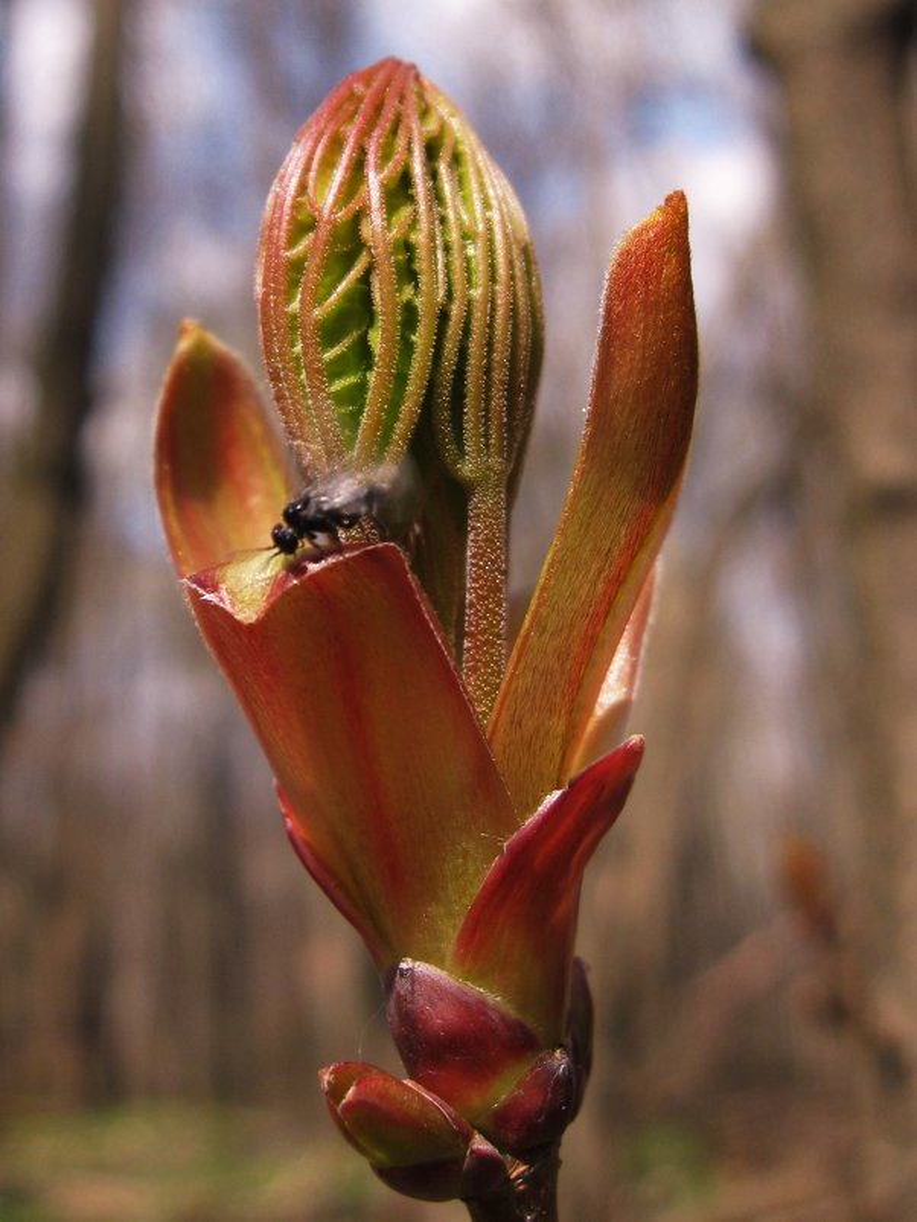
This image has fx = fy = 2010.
Measured from the camera, the fly is 2.7 inches away.
The small side bud at x=410, y=1135 and the bud at x=408, y=329 are 1.1 inches apart.
The distance between the lens and the small side bud at x=410, y=1135 is 2.6 inches.
